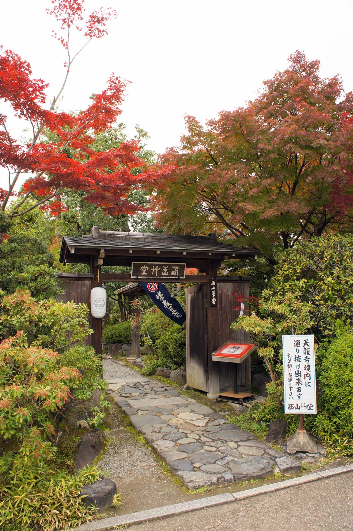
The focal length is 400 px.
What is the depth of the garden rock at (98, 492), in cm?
333.9
